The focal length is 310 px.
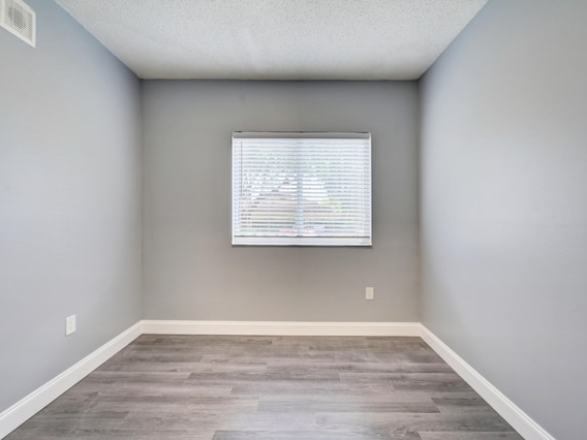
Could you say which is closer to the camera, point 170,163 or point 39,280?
point 39,280

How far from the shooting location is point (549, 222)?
5.03 feet

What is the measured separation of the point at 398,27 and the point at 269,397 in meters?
2.72

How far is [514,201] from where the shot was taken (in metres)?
1.78

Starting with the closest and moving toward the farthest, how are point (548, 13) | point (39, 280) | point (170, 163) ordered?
point (548, 13), point (39, 280), point (170, 163)

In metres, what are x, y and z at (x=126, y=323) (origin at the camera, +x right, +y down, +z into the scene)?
(-1.55, 0.96, 2.84)

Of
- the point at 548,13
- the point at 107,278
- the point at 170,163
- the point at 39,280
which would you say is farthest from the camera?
the point at 170,163

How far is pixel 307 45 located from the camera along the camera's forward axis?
2.47 meters

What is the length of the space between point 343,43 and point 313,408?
261 centimetres

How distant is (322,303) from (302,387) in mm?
1029

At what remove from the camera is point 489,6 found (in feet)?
6.53

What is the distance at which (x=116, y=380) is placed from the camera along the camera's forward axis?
87.0 inches

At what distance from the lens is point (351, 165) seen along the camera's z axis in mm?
3099

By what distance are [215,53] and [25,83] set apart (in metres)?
1.35

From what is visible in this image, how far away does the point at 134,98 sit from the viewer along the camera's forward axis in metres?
2.97

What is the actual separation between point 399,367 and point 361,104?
2.40m

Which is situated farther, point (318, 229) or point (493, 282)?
point (318, 229)

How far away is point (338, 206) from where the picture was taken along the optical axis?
10.2 ft

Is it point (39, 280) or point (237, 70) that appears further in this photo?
point (237, 70)

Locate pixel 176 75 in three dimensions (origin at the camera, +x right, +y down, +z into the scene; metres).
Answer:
(-1.14, -1.41, 2.99)

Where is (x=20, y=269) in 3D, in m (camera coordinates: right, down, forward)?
(-1.55, 0.28, 1.72)

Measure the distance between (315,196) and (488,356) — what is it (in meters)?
1.86

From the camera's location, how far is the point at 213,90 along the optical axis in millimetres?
3070
